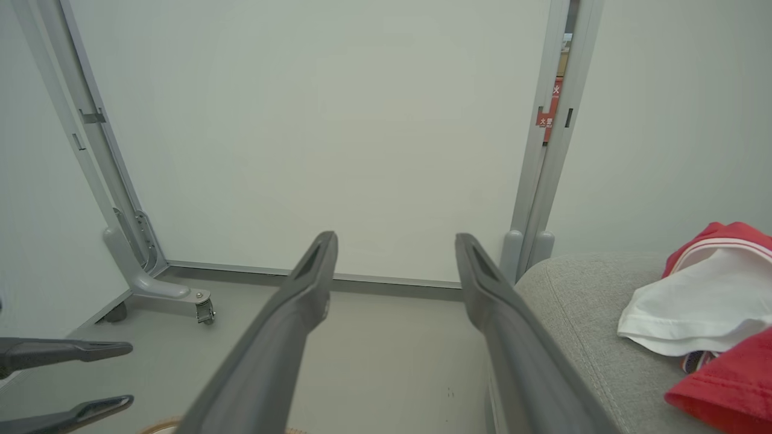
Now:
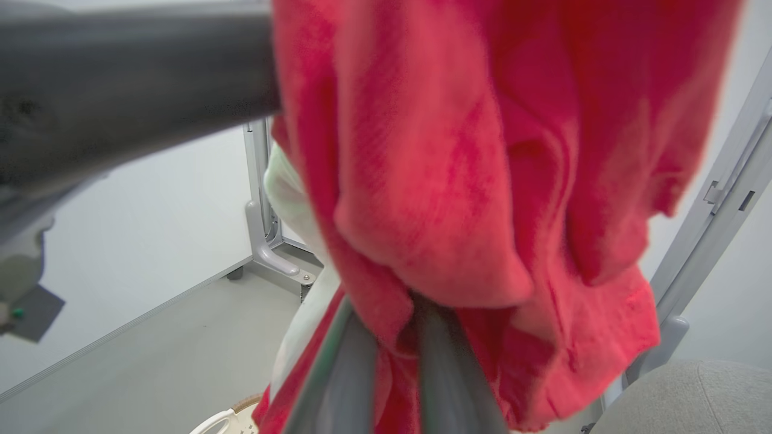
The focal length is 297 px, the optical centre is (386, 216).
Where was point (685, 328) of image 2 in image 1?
[552, 239]
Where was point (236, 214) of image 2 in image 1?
[96, 247]
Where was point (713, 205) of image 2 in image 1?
[544, 128]
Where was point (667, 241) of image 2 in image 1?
[517, 168]
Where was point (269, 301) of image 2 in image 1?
[164, 333]
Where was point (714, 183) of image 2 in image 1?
[540, 108]
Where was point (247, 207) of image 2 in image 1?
[105, 236]
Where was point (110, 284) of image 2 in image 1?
out of view
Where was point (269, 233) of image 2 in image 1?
[148, 261]
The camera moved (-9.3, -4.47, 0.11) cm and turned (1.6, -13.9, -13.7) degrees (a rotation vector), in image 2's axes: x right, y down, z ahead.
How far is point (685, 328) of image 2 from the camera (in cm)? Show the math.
Same point in image 1: (552, 239)
Lens distortion: too large to triangulate
Estimated depth ≈ 54.8 cm
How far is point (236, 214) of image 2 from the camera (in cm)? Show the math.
Same point in image 1: (96, 247)
Lens distortion: too large to triangulate
Estimated depth ≈ 77.7 cm
